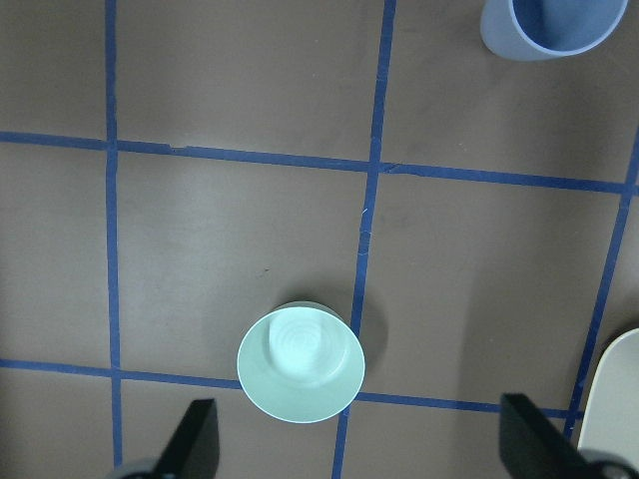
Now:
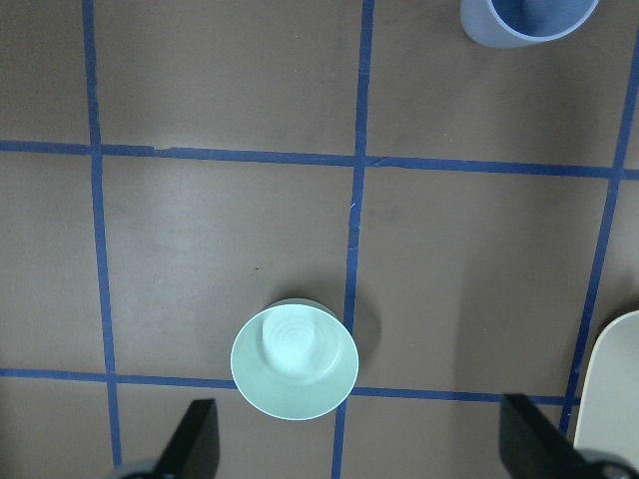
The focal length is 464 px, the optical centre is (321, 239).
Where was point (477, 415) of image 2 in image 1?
[480, 425]
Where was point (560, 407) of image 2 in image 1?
[563, 420]
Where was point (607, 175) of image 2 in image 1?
[619, 190]
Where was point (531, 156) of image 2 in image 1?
[545, 168]
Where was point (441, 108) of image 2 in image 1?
[457, 117]
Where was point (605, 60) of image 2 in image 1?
[622, 76]
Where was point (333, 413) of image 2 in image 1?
[337, 417]
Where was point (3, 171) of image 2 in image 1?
[18, 162]
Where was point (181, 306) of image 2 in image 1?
[189, 305]
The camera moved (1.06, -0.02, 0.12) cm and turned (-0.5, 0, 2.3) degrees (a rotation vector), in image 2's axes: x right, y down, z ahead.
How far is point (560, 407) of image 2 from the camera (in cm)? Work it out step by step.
In image 1: (563, 420)
Lens distortion: small
With the camera's turn undone = (563, 420) rotated by (0.5, 0, -2.3) degrees = (569, 406)
Disparity in x = 569 − 560 = 9 px, too small to triangulate
Estimated depth ≈ 48.7 cm
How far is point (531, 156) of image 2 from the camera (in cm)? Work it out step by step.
In image 1: (545, 168)
Lens distortion: small
With the camera's turn undone = (545, 168) rotated by (0.5, 0, -2.3) degrees = (542, 155)
Disparity in x = 542 − 531 = 11 px
Pixels from centre = 542 − 321 = 221 px
Depth = (focal length × move right − pixels from centre × move ahead) ÷ disparity = (464 × 1.06 − 221 × 0.12) ÷ 11 = (491.84 − 26.52) ÷ 11 = 465.32 ÷ 11 = 42.3 cm
